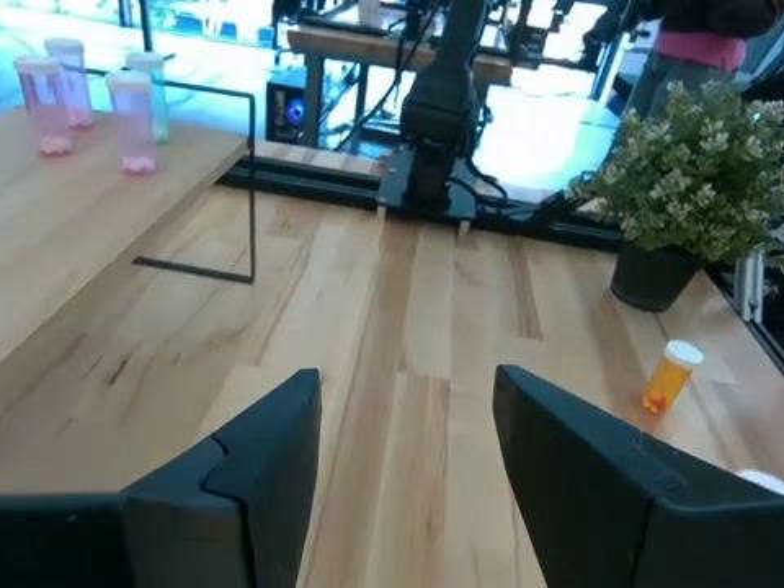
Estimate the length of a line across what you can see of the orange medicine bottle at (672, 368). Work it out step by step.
Real size ≈ 6.4 cm
Edge pixels: (645, 407), (690, 344)
Size in pixels = √((690 - 645)² + (407 - 344)²) = 77 px
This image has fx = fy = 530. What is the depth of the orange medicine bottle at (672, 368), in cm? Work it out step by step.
Distance from the camera = focal length × real size / size in pixels = 530 × 6.4 / 77 = 44.1 cm
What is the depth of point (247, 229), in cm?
61.5
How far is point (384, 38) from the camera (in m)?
1.90
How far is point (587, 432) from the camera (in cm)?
7.4
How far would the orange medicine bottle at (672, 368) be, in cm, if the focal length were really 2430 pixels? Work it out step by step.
Distance from the camera = focal length × real size / size in pixels = 2430 × 6.4 / 77 = 202.0 cm
